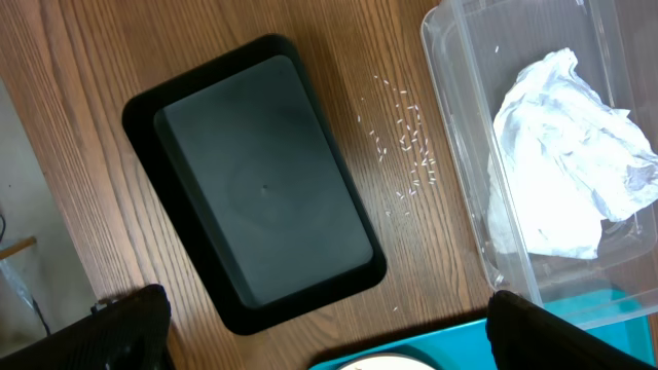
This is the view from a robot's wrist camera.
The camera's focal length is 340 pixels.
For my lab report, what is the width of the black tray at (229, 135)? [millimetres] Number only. 192
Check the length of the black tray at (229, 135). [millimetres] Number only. 285
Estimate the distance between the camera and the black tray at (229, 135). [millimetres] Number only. 365
